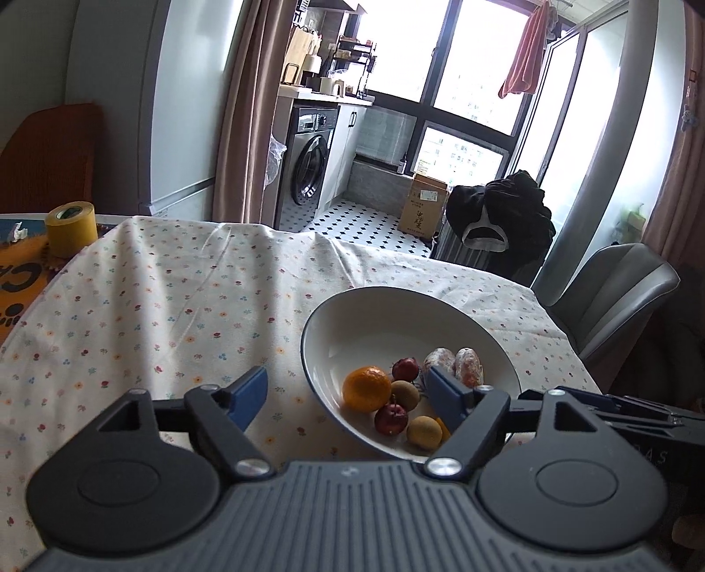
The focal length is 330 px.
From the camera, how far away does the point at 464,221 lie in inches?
46.21

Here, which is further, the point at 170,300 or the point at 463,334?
the point at 463,334

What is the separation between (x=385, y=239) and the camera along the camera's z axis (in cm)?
233.7

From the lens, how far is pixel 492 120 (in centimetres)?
223.5

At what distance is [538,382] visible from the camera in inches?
13.24

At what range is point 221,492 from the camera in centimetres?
5.1

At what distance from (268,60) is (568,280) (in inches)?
56.52

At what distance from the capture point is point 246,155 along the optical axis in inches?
42.14

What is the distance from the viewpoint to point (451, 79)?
215.6 centimetres

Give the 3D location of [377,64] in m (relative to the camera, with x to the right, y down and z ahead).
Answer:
(0.258, -1.962, 2.296)

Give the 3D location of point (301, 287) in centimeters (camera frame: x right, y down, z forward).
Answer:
(-5.4, -0.7, 38.3)

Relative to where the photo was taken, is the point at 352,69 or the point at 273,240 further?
the point at 352,69

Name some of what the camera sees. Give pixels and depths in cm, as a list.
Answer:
- grey chair (617, 295): 85.4 cm
- white bowl (378, 308): 33.9 cm
- yellow tape roll (71, 229): 30.4 cm

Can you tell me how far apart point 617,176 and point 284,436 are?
4.464 ft

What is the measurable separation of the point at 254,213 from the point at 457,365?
47.43 inches

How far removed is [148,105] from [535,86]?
1960 mm

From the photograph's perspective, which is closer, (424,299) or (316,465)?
(316,465)

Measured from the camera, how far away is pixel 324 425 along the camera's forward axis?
238 millimetres
